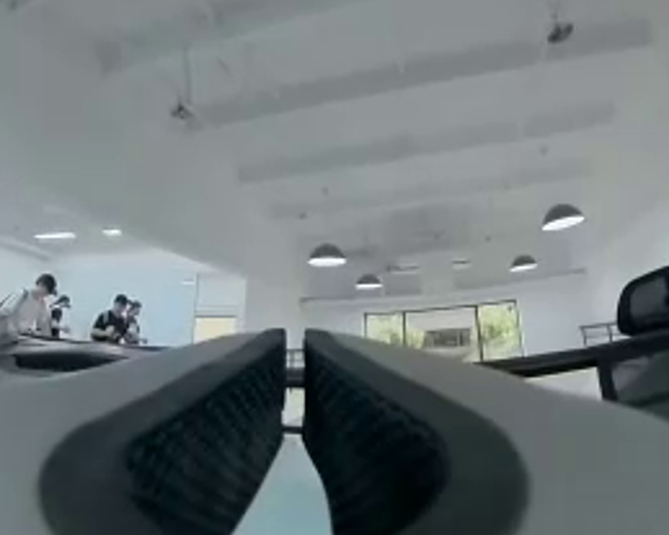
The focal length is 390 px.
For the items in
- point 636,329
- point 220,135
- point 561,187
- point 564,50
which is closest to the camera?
point 636,329

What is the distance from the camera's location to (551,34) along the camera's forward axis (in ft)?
7.048

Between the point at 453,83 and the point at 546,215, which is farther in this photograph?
the point at 546,215

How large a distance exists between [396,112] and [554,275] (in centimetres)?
459.0

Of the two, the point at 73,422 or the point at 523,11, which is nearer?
the point at 73,422

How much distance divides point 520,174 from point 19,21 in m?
6.760

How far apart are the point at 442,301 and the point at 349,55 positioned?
15.710 feet

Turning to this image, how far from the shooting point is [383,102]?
4176mm

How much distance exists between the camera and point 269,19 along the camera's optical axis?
2.638m

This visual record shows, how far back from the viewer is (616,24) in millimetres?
2981

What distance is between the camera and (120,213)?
3.810 metres

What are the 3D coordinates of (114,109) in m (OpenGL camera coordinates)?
(-2.323, 1.538, -3.428)

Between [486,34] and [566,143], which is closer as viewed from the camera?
[486,34]

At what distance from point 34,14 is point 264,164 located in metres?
3.751

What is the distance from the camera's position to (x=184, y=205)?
4.793 m

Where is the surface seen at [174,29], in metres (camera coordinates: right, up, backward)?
(-1.436, 2.043, -2.786)

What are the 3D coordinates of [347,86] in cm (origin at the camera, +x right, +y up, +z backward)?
(17.0, 194.0, -388.5)

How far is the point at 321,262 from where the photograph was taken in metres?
5.302

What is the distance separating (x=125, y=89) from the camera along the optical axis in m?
3.452

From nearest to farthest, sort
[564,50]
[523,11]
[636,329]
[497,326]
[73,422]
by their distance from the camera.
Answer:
[73,422] < [636,329] < [523,11] < [564,50] < [497,326]

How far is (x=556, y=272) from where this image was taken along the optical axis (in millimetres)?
6893

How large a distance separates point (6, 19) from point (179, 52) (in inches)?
61.06

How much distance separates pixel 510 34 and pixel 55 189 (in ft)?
15.246
